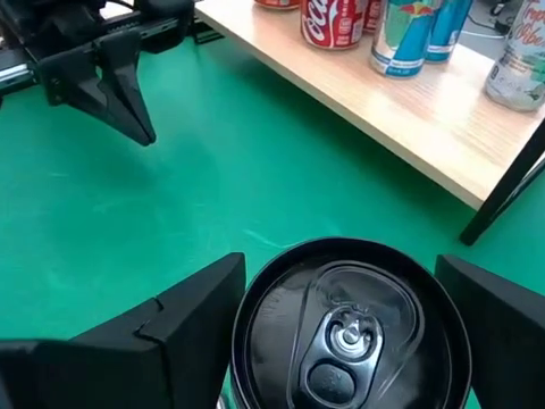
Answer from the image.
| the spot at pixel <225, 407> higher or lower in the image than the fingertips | lower |
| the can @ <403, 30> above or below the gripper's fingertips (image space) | above |
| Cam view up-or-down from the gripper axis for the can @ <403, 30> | up |
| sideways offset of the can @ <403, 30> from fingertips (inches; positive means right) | 2.9 |
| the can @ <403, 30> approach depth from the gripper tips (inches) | 10.4 |
